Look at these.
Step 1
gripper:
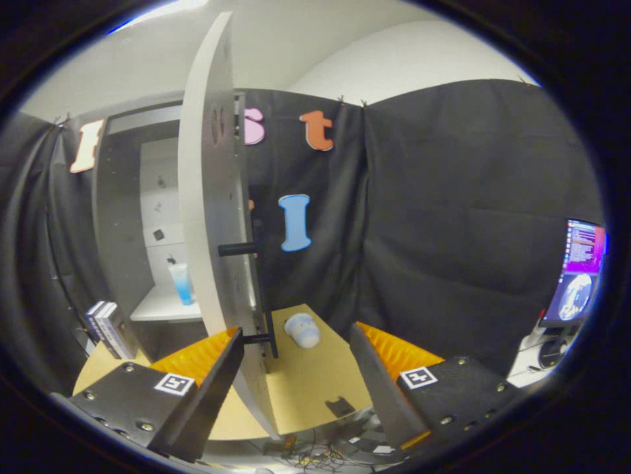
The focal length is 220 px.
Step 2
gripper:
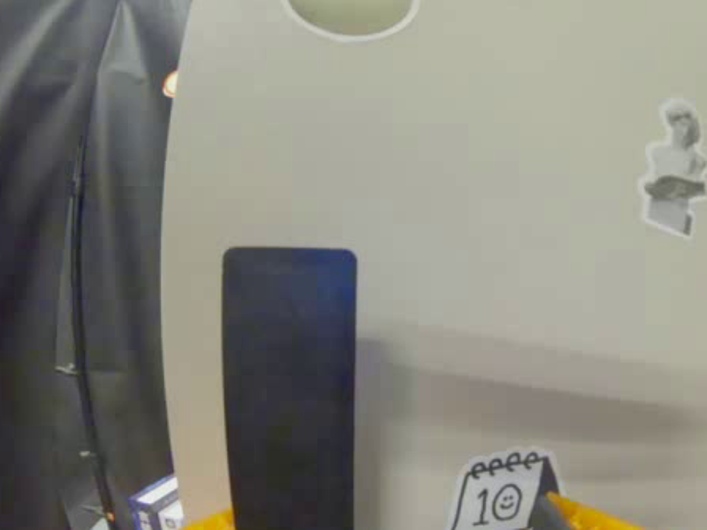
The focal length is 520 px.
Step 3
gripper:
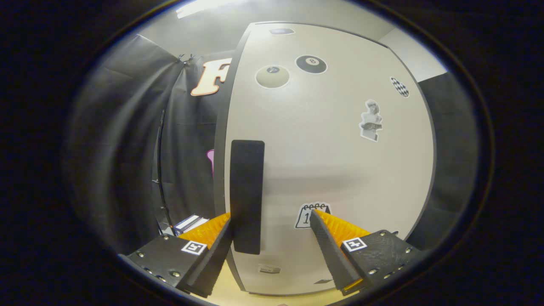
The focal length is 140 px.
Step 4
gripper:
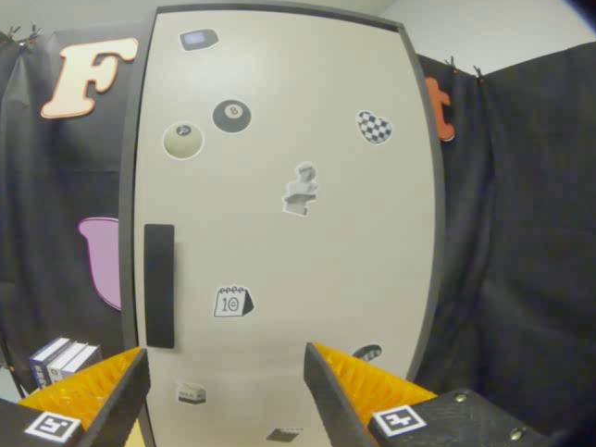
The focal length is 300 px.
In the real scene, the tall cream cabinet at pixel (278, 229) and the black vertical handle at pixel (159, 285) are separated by 0.134 meters, point to point.
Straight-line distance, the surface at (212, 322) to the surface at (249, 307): 0.044 meters.
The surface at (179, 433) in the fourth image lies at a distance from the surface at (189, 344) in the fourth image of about 0.189 meters.
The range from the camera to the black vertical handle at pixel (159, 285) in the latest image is 0.267 meters.
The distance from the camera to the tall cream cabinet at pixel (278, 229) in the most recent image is 0.304 meters.
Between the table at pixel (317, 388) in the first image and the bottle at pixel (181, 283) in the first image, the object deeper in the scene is the table.
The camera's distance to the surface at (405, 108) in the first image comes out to 0.872 meters.
